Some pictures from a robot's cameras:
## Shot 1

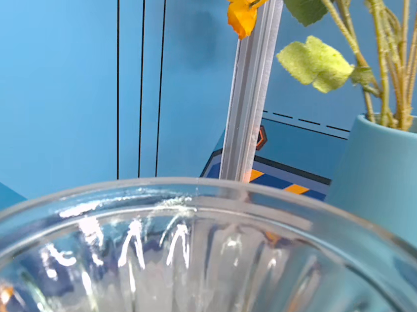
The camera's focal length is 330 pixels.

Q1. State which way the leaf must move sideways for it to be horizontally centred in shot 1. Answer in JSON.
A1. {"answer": "left"}

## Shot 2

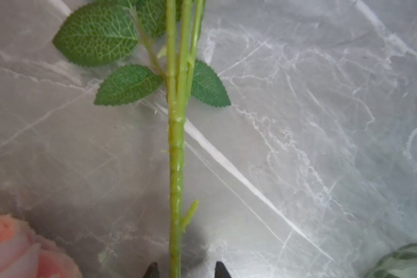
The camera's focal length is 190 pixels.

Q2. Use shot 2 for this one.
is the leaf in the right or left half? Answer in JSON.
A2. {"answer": "left"}

